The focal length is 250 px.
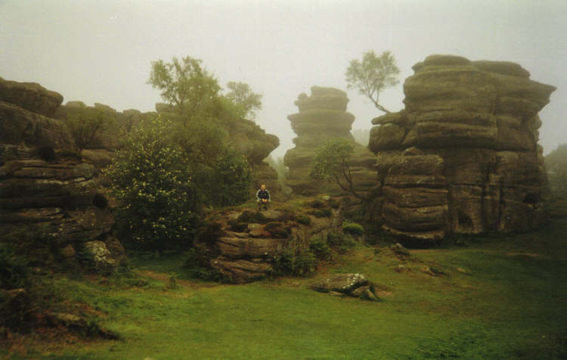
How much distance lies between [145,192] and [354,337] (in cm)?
1887

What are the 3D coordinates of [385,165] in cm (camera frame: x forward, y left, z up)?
(3497, -1431, 207)

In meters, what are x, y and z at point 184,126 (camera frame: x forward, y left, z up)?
(30.73, 12.20, 6.59)

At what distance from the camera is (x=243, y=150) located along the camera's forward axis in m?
42.9

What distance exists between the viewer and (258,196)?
68.8 ft

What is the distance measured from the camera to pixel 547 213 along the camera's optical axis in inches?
1358

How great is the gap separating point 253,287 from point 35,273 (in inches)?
378

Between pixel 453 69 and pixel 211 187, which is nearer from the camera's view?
pixel 211 187

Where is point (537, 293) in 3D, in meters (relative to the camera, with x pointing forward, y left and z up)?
(14.80, -15.11, -6.78)

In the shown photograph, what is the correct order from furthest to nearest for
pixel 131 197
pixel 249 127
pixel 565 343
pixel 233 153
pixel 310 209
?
1. pixel 249 127
2. pixel 233 153
3. pixel 310 209
4. pixel 131 197
5. pixel 565 343

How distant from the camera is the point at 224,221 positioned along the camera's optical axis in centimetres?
1900

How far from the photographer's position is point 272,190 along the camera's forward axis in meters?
45.3

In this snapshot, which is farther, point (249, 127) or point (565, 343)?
point (249, 127)

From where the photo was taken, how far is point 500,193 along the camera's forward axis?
107 feet

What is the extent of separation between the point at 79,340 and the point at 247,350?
4250 mm

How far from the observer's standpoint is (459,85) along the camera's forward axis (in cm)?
3428

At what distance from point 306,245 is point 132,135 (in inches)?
746

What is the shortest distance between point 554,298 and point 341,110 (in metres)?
67.0

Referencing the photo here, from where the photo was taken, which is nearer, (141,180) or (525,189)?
(141,180)

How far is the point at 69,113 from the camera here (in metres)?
27.8

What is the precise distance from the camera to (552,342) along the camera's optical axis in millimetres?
8883

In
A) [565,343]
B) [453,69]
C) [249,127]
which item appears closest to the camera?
[565,343]

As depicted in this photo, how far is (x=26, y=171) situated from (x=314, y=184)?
44.1m
